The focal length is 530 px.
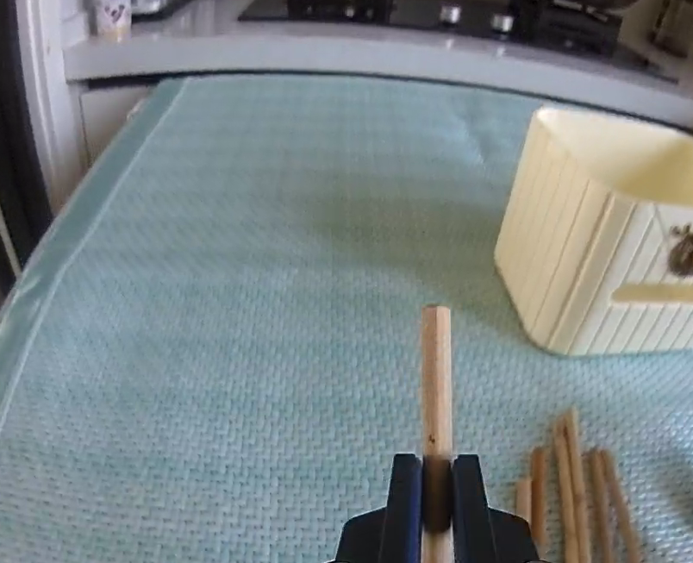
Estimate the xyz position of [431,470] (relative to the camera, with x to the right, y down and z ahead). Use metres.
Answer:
(0.019, 0.043, 0.114)

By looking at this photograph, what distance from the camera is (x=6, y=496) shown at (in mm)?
229

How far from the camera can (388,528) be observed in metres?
0.09

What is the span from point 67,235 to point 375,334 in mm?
272

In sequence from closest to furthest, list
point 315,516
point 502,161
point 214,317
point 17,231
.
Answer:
point 315,516 < point 214,317 < point 502,161 < point 17,231

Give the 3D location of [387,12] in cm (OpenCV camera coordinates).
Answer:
(5.3, -45.0, 81.0)

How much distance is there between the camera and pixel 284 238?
16.06 inches

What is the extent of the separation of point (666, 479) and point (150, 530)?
285 mm

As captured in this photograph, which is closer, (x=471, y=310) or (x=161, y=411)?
(x=161, y=411)

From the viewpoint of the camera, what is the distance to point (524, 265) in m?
0.34

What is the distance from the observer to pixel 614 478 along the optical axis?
248 millimetres

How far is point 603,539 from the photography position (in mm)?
222

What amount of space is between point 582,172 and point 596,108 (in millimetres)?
543

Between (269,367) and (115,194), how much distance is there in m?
0.26

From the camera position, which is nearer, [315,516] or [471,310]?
[315,516]

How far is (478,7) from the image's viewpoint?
0.96 m

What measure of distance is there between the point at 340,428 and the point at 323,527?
0.06 m

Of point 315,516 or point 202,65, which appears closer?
point 315,516

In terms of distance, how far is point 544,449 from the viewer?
0.27m

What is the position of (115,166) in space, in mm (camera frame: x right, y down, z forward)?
(-233, -117, 491)

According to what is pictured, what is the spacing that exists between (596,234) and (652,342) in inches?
4.57

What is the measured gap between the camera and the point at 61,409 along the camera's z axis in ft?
0.91

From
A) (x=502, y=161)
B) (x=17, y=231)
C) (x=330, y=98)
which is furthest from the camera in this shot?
(x=17, y=231)
